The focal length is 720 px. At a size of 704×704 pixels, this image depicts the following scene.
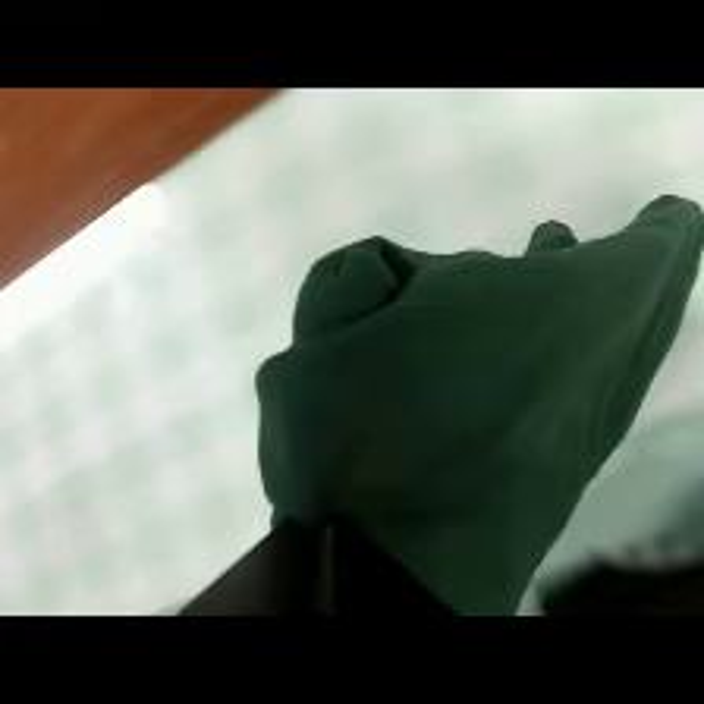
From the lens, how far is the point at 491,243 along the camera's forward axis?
20.58 inches

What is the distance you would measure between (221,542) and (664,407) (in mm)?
373

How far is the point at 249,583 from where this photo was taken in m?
0.144

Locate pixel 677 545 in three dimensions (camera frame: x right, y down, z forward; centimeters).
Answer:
(23.7, 9.8, 46.2)

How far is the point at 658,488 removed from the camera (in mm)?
469

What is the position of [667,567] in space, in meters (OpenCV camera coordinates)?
(0.232, 0.113, 0.463)

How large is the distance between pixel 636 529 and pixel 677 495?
0.113 feet

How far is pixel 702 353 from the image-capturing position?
1.498 feet

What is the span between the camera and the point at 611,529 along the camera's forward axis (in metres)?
0.484

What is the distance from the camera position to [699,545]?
1.495 feet

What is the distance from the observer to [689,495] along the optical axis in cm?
45.9

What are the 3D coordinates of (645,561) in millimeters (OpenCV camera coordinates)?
(221, 111, 470)

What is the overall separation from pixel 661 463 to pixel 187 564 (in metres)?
0.404

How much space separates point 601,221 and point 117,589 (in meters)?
0.531

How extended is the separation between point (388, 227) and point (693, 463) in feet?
0.887

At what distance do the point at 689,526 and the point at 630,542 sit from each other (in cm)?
3.7

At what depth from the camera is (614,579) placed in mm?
478

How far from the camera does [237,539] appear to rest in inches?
24.85
